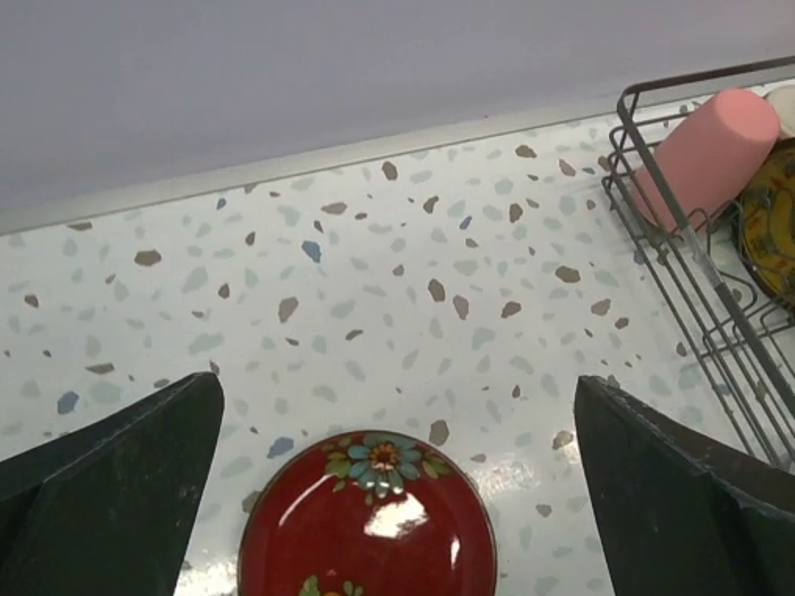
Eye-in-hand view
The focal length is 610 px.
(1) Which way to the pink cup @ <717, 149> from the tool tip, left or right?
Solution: Right.
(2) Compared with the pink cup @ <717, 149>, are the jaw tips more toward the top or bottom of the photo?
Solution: Bottom.
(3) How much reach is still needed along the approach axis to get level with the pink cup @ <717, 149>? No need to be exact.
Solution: Approx. 279mm.
